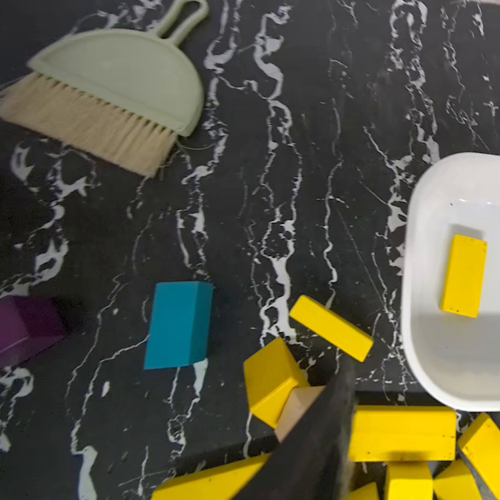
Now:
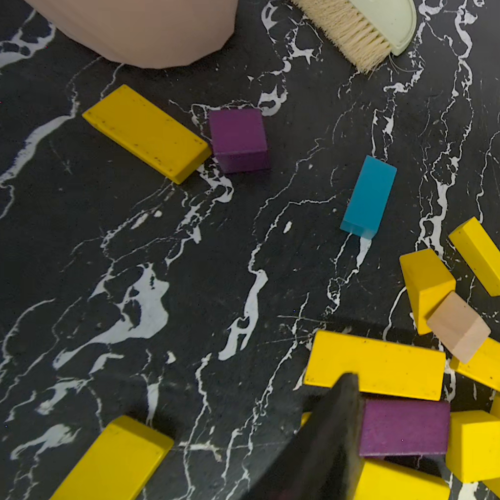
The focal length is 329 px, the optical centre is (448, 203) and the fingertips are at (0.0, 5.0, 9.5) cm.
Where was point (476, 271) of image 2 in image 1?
[333, 341]
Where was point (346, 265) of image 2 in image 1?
[183, 399]
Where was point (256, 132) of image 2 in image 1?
[13, 324]
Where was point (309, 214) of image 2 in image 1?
[128, 363]
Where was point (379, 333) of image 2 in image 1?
[238, 453]
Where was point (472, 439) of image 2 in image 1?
out of view
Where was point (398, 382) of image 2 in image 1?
out of view
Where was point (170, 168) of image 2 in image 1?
out of view
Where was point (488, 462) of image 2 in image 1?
out of view
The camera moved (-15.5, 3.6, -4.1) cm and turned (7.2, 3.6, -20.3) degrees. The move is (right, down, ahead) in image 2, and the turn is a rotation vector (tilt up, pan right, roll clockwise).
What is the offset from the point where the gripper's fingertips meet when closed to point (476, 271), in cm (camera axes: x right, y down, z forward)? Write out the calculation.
Same point in image 1: (333, 341)
Lens distortion: small
Corrected for the turn = (333, 341) rotated by (-7.2, -3.6, 20.3) degrees = (250, 339)
Disparity in x = 250 - 476 = -226 px
Pixels from centre = 250 - 448 = -198 px
Depth = (focal length · move right - pixels from centre · move ahead) / disparity = (329 · (-15.5) - (-198) · (-4.1)) / (-226) = (-5099.5 - 811.8) / (-226) = -5911.3 / (-226) = 26.2 cm
Right of the camera ≈ 2.3 cm
Down from the camera ≈ 5.1 cm
Offset = (right, down, depth) - fingertips = (2.3, 5.1, 26.2) - (0.0, 5.0, 9.5) = (2.3, 0.1, 16.7) cm
Between the fingers? no
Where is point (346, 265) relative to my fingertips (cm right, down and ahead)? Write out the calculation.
Same point in image 1: (183, 399)
Lens distortion: small
Corrected for the turn = (183, 399) rotated by (-7.2, -3.6, 20.3) degrees = (58, 347)
Disparity in x = 58 - 346 = -288 px
Pixels from centre = 58 - 448 = -390 px
Depth = (focal length · move right - pixels from centre · move ahead) / disparity = (329 · (-15.5) - (-390) · (-4.1)) / (-288) = (-5099.5 - 1599) / (-288) = -6698.5 / (-288) = 23.3 cm
Right of the camera ≈ -7.2 cm
Down from the camera ≈ 4.2 cm
Offset = (right, down, depth) - fingertips = (-7.2, 4.2, 23.3) - (0.0, 5.0, 9.5) = (-7.2, -0.8, 13.8) cm
Between the fingers? no
